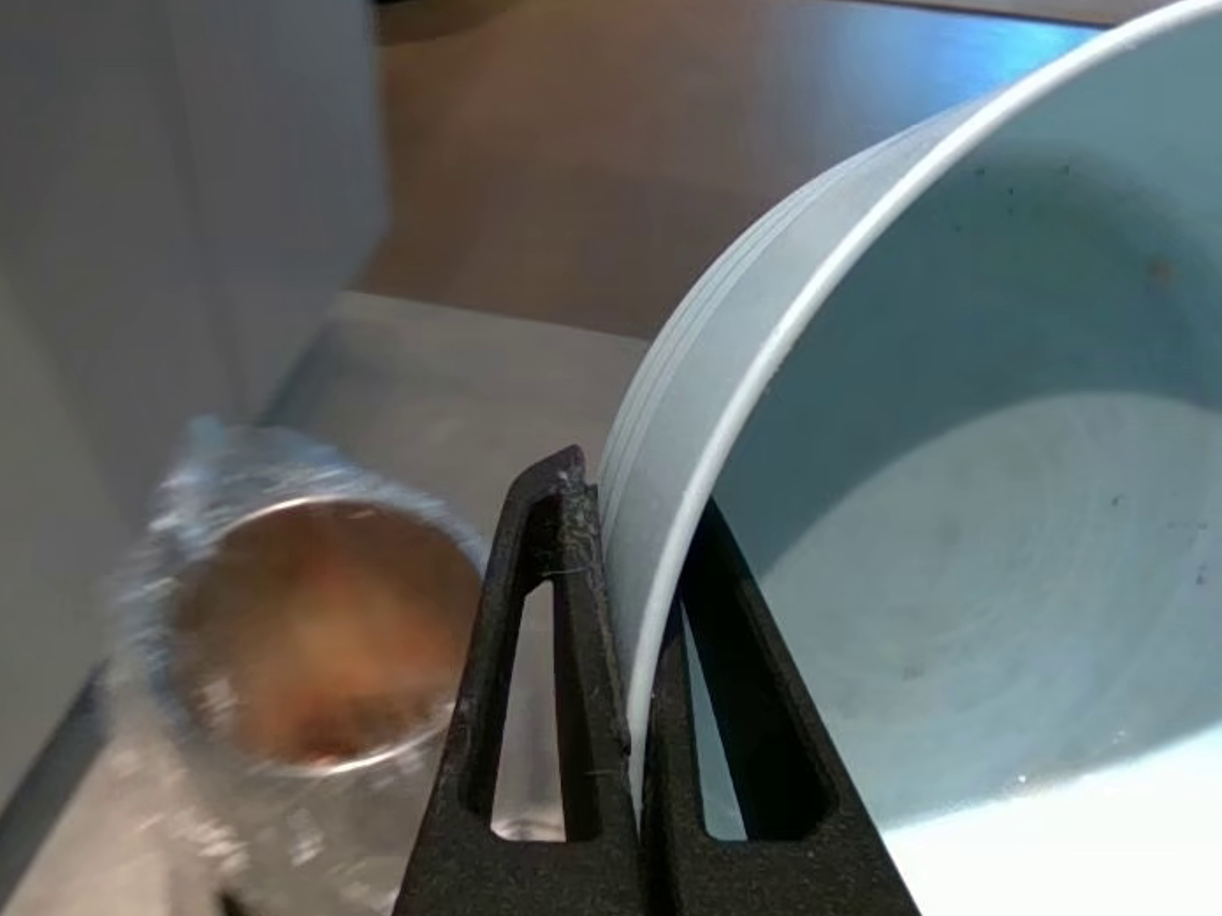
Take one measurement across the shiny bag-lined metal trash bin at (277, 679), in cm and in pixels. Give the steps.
Actual size ≈ 25.4 cm
Endpoints: (211, 879), (351, 460)
Apparent size = √((351 - 211)² + (879 - 460)²) = 442 px
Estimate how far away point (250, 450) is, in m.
0.683
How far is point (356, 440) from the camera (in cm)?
112.2
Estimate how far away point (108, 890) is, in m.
0.826
